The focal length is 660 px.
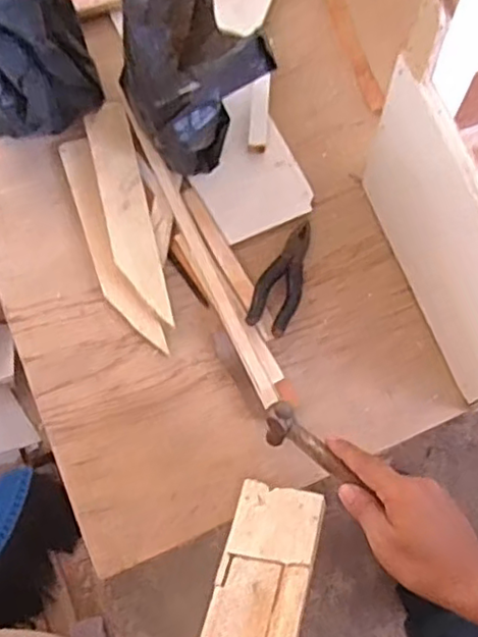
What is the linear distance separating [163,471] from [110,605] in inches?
29.04

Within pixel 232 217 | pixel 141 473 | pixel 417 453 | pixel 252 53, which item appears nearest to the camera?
pixel 252 53

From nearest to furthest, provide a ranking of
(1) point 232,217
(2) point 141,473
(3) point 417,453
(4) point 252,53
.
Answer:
(4) point 252,53 < (2) point 141,473 < (1) point 232,217 < (3) point 417,453

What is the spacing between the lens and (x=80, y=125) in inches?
30.18

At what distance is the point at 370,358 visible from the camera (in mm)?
708

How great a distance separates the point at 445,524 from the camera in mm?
498

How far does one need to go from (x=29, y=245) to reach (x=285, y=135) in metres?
0.325

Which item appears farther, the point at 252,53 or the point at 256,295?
the point at 256,295

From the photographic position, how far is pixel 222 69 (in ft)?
1.966

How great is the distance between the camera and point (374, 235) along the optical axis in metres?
0.750

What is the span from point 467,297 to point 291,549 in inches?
11.14

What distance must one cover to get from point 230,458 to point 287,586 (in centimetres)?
14.7

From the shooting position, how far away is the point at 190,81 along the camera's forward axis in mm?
609

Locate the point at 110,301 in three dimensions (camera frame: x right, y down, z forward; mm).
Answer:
(-140, -19, 723)

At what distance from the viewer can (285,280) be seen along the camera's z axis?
0.715 metres

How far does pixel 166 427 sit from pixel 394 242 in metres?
0.323

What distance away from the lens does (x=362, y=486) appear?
1.789 ft

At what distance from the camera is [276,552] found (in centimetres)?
59.9

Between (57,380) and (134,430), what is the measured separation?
97 millimetres

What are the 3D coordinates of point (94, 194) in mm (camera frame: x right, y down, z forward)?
(-160, -138, 738)

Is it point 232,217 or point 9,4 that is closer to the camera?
point 9,4

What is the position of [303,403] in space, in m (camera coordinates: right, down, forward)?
(0.068, 0.089, 0.690)

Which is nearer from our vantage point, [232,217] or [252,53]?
[252,53]
